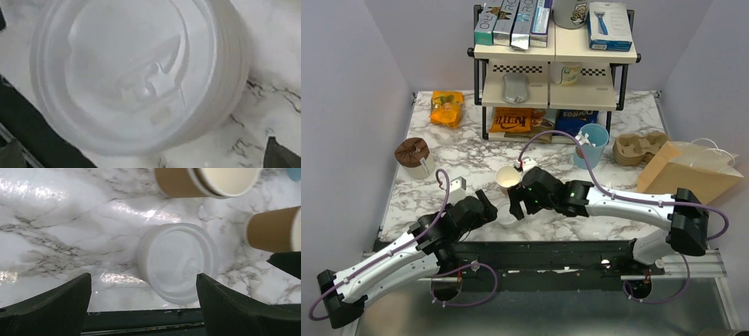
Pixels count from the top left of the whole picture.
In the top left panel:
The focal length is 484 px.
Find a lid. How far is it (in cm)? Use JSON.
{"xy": [140, 50], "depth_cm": 22.8}
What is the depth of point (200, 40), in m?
0.216
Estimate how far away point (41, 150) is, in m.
0.309
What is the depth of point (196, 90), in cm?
21.8
